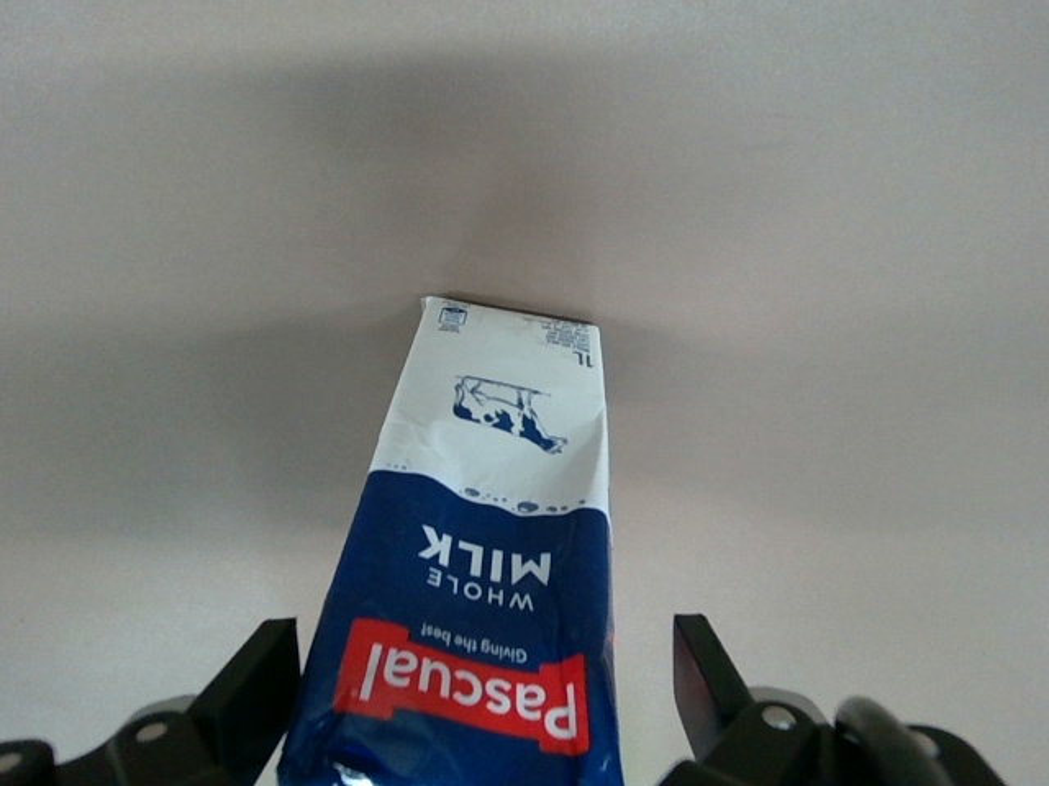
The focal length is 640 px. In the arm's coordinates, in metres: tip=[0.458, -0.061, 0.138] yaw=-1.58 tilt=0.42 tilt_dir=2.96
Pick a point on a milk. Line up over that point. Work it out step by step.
Milk: pixel (492, 542)
Spot straight below the gripper: (525, 369)
Offset right in the picture ≈ 0.002 m
Offset up in the picture ≈ 0.022 m (measured parallel to the ground, though from here the point appears below the landing spot)
Picture right, in the arm's axes = (cos(yaw), sin(yaw)) = (cos(-1.58), sin(-1.58)) = (-0.009, -1.000)
Picture up, in the arm's axes = (-sin(yaw), cos(yaw)) = (1.000, -0.009)
Move = offset right * picture right + offset up * picture up = 0.002 * (-0.009, -1.000) + 0.022 * (1.000, -0.009) = (0.022, -0.002) m
Target = tip + move = (0.458, -0.061) + (0.022, -0.002) = (0.480, -0.063) m
Distance to move = sqrt(0.022^2 + (-0.002)^2) = 0.022 m
Lined up already (within 0.02 m)? 0.022 >= 0.02, so no
